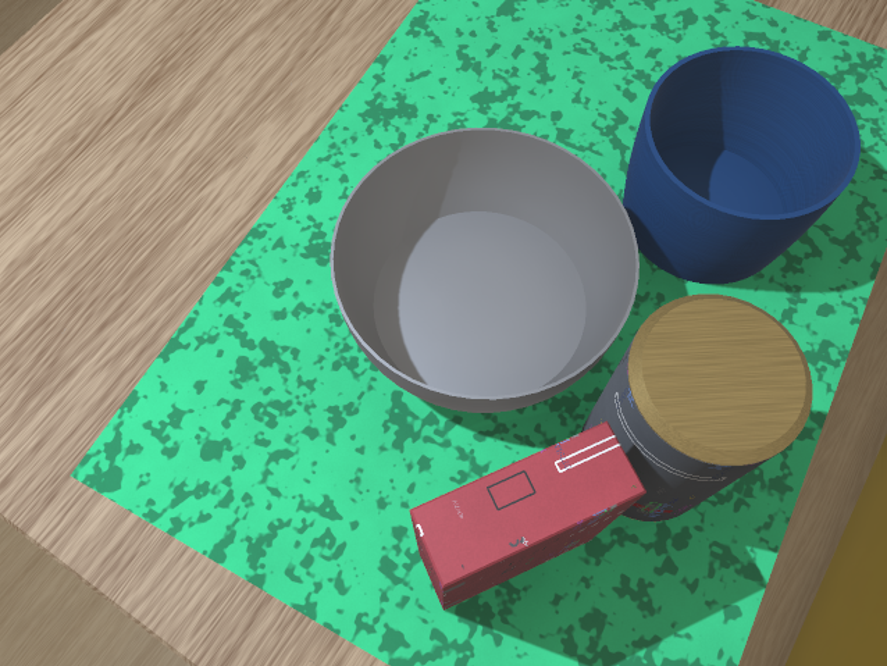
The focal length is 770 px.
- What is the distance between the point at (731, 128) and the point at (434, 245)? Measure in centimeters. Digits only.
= 18.4
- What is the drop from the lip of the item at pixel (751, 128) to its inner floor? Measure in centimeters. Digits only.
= 7.2
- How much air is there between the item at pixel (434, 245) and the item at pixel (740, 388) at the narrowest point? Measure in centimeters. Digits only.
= 1.0
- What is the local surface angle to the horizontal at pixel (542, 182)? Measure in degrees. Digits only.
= 76
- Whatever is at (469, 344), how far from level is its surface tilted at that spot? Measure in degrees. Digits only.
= 0
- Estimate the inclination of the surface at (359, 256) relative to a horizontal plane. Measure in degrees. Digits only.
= 71
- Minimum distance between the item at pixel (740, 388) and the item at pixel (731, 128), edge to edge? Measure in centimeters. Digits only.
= 6.7
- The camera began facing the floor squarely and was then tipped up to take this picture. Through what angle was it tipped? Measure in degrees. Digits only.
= 23
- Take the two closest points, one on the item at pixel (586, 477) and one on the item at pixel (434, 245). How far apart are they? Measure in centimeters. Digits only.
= 3.4
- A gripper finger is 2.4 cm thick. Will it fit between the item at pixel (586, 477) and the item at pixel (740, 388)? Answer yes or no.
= no
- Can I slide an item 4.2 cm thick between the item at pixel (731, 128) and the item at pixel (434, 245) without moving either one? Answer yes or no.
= no
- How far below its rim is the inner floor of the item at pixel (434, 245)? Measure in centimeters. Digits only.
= 5.4
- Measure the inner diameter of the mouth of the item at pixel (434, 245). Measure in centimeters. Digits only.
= 14.3
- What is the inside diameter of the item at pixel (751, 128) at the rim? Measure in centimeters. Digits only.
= 9.8
